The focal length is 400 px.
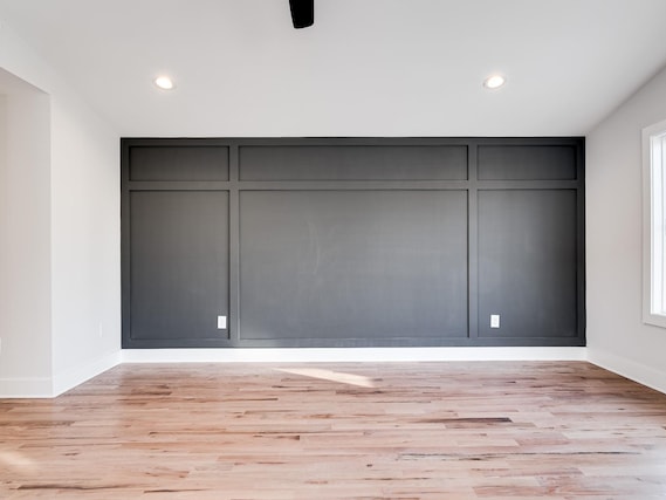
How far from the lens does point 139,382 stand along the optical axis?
3320 millimetres

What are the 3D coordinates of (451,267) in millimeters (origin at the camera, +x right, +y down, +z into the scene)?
(1161, 172, 3908)

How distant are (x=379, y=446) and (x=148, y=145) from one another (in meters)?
3.40

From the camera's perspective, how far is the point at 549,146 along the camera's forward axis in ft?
12.8

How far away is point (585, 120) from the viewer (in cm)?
362

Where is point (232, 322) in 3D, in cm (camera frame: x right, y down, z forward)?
(-97, 70, 388)

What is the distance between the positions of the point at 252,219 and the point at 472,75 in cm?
230

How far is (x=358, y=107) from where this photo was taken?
344cm

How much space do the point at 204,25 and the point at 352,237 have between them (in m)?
2.14

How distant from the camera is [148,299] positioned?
12.8ft

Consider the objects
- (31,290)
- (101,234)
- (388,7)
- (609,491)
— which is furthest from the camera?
(101,234)

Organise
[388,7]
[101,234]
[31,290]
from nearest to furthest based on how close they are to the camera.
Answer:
[388,7] < [31,290] < [101,234]

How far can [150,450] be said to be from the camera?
2165 millimetres

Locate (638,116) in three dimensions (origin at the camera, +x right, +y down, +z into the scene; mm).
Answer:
(2494, -1089, 3234)

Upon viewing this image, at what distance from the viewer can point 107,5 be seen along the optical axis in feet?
8.09

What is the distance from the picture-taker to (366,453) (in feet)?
6.92

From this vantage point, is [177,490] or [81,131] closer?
[177,490]

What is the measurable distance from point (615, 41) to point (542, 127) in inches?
41.3

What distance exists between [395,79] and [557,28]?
3.66 ft

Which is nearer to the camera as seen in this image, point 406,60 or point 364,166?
point 406,60

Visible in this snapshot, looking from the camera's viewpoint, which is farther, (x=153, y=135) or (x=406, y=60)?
(x=153, y=135)

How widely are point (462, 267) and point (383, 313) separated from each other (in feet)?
2.95

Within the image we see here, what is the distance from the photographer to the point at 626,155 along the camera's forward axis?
11.1 feet
